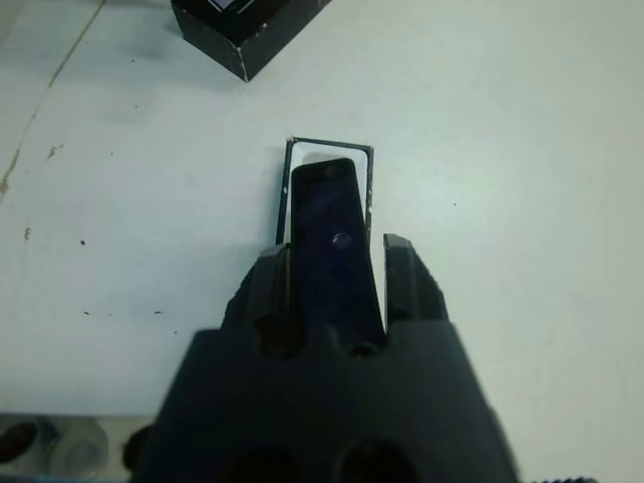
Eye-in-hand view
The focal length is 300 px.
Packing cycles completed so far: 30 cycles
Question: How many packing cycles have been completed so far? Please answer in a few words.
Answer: 30 cycles

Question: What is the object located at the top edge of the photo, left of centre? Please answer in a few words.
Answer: A black box

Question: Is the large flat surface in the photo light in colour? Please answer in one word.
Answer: Yes

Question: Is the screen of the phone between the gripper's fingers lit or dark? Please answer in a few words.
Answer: The screen is dark

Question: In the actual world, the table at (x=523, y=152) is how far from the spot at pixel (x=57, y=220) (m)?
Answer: They're about 0.294 m apart.

